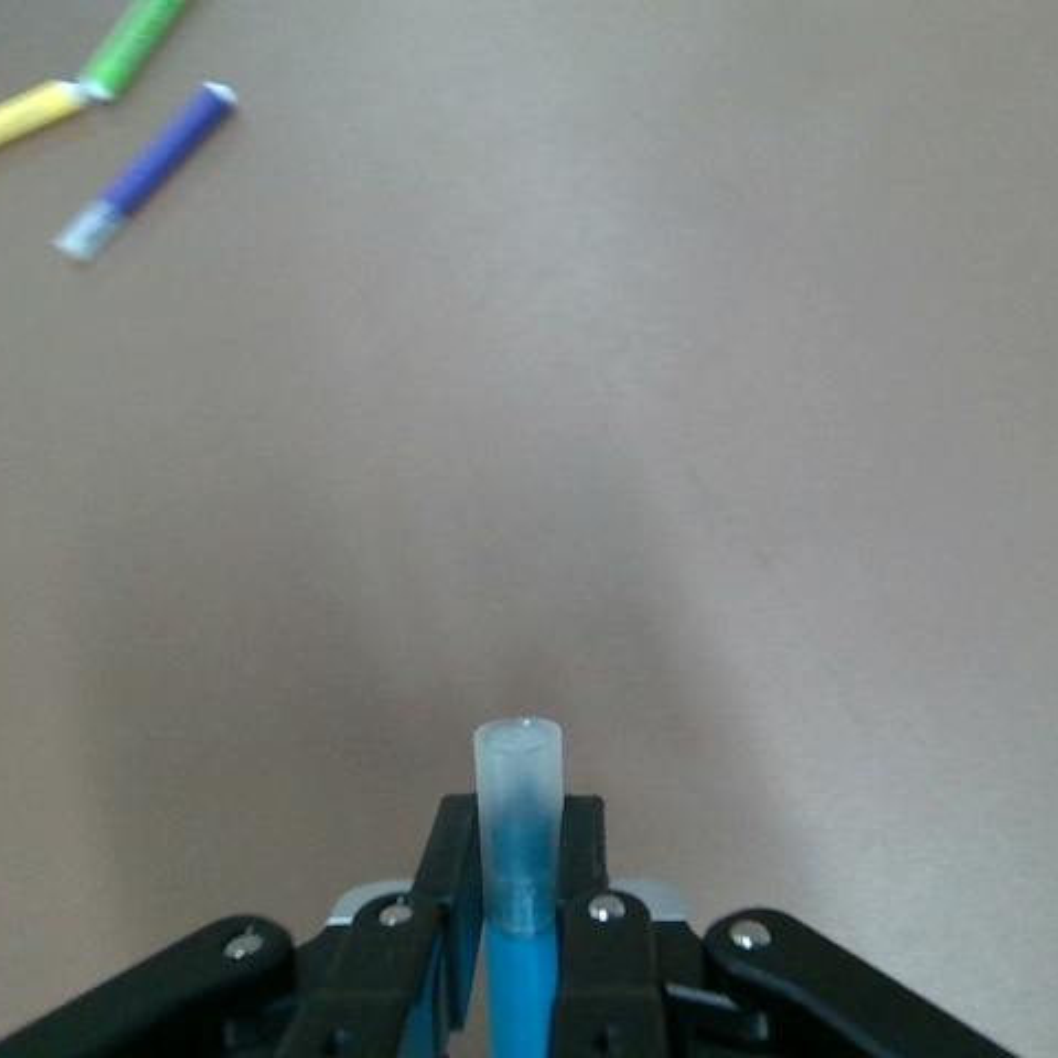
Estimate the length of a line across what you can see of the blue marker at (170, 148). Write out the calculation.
Real size ≈ 13.6 cm
Edge pixels: (68, 254), (229, 88)
Size in the image = √((229 - 68)² + (254 - 88)²) = 231 px
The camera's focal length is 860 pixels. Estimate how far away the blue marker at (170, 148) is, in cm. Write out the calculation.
Depth = focal length × real size / size in the image = 860 × 13.6 / 231 = 50.6 cm
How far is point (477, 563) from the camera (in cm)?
38.7
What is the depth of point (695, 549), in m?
0.369
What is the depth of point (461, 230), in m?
0.448
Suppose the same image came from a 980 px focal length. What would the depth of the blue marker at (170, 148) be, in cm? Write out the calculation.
Depth = focal length × real size / size in the image = 980 × 13.6 / 231 = 57.7 cm
